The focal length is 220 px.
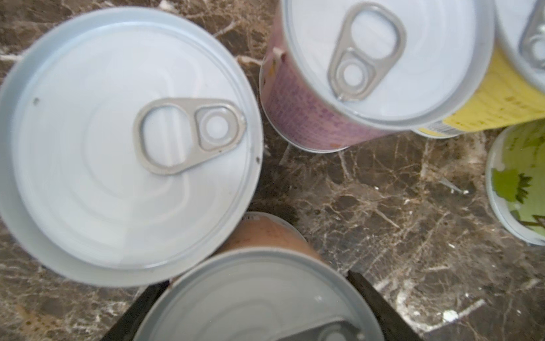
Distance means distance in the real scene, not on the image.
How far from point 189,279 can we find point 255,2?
14.2cm

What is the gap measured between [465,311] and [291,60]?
173mm

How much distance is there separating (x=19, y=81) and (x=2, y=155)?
0.064 feet

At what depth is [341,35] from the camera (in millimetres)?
72

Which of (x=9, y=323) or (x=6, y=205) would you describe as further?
(x=9, y=323)

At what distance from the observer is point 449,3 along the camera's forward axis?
0.08m

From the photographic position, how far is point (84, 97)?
0.198 feet

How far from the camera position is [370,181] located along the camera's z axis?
13.8cm

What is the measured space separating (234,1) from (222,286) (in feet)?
0.46

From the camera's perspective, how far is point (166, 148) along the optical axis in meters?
0.06

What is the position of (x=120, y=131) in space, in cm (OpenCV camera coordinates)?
(-4.5, -1.1, 6.2)

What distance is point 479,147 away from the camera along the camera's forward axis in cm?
15.0

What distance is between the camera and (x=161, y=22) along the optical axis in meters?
0.06

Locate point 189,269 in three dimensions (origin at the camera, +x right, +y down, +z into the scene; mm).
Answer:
(-24, 26, 63)

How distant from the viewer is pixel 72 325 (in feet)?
0.37

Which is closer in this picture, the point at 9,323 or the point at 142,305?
the point at 142,305

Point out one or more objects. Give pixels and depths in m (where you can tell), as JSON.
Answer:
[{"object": "yellow can", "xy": [509, 100], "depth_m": 0.092}, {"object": "green can", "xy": [537, 183]}, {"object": "orange-labelled can", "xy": [251, 307]}, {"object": "pink can", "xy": [386, 49], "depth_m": 0.076}, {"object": "white-lidded can", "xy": [125, 149], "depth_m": 0.062}]

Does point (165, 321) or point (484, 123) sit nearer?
point (165, 321)
